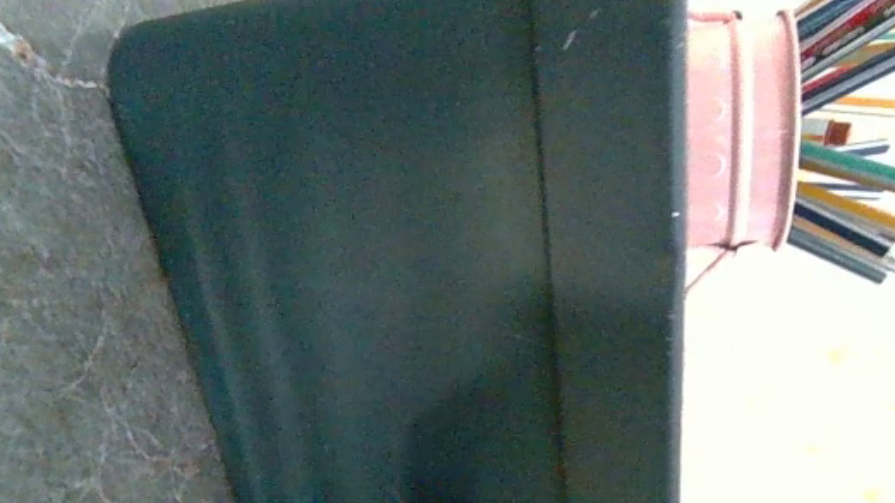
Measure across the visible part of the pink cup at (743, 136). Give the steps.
Physical size ≈ 8.2 cm
Endpoints: (743, 21), (743, 242)
Size in pixels = 242 − 21 = 221 px
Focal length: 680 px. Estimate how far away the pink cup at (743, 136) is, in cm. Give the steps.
Distance = focal length × physical size / size in pixels = 680 × 8.2 / 221 = 25.2 cm
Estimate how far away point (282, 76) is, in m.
0.08
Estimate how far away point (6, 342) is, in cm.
7.9
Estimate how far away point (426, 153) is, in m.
0.08
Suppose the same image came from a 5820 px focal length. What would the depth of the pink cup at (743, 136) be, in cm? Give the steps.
Distance = focal length × physical size / size in pixels = 5820 × 8.2 / 221 = 215.9 cm
